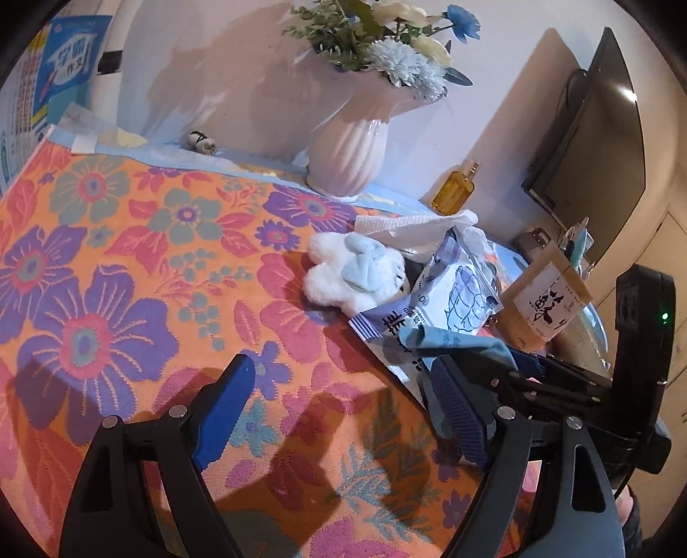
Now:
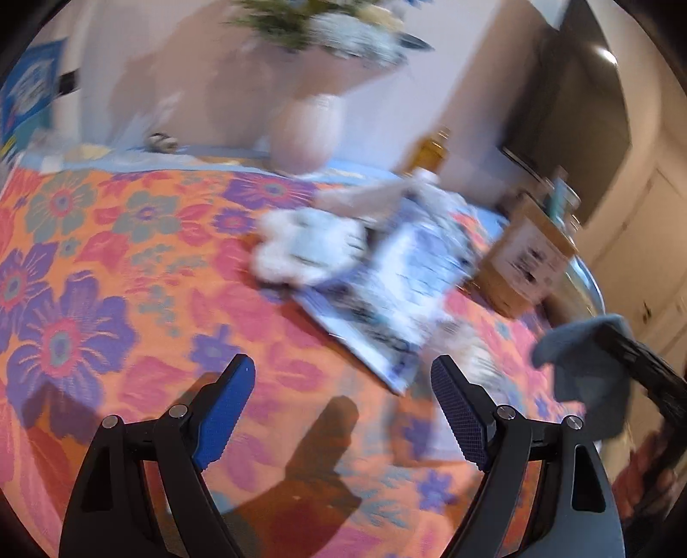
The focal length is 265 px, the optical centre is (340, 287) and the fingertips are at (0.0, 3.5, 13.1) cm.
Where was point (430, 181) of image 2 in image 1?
[470, 220]
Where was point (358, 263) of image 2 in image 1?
[403, 294]
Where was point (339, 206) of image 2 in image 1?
[381, 234]
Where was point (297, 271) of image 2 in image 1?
[347, 297]
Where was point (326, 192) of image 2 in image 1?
[367, 218]
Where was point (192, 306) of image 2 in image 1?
[237, 319]
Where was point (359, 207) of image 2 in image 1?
[401, 238]
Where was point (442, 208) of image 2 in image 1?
[479, 247]
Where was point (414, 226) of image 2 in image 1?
[455, 264]
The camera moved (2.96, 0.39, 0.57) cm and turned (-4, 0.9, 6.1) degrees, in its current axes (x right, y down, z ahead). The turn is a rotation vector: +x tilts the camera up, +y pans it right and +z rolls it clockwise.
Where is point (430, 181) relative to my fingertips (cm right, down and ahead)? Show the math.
In image 1: (470, 220)
Lens distortion: too large to triangulate
Depth: about 19.7 cm
Right of the camera: about 7.4 cm
Down from the camera: about -8.7 cm
From the fingertips = (right, down, depth) - fingertips = (7.4, -8.7, 19.7) - (0.0, 3.5, 13.1) = (7.4, -12.2, 6.6) cm
Would closing now pinch that exact spot? no
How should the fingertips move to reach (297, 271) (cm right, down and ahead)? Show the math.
In image 1: (347, 297)
Lens distortion: small
With the camera's turn undone = (347, 297) rotated by (4, -0.9, -6.1) degrees = (343, 278)
Parallax in x = 343 - 297 = 46 px
Pixels from centre = 343 - 340 = 3 px
Depth = (focal length * move right - pixels from centre * move ahead) / parallax = (265 * 2.96 - 3 * 0.57) / 46 = (784.4 - 1.71) / 46 = 782.69 / 46 = 17.0 cm
Right of the camera = (x - centre x) * depth / focal length = (297 - 340) * 17.0 / 265 = -2.8 cm
Down from the camera = (y - centre y) * depth / focal length = (271 - 287) * 17.0 / 265 = -1.0 cm
From the fingertips = (right, down, depth) - fingertips = (-2.8, -1.0, 17.0) - (0.0, 3.5, 13.1) = (-2.8, -4.5, 3.9) cm
Would closing now pinch that exact spot? no
